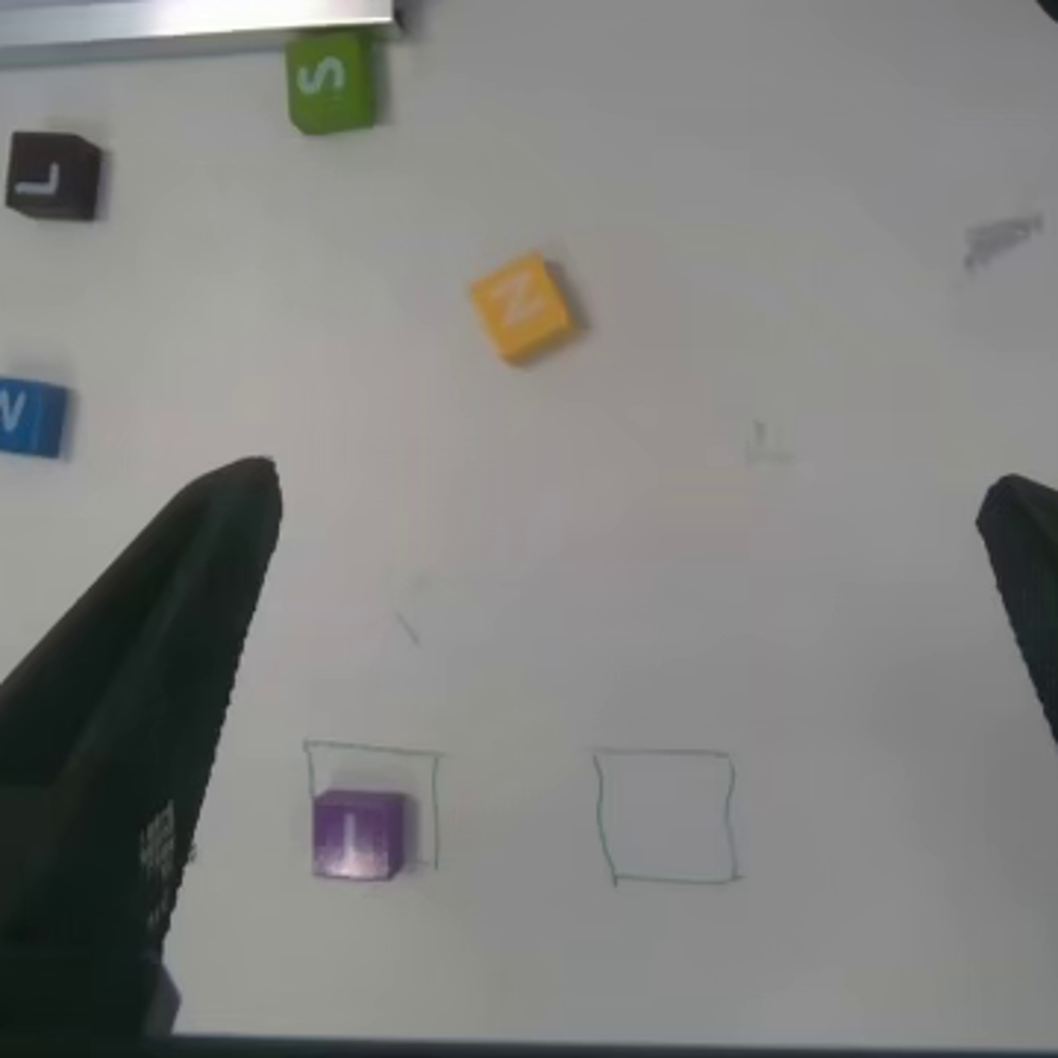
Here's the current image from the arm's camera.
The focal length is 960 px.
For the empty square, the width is 1.9 inches.
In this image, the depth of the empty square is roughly 13.6 inches.
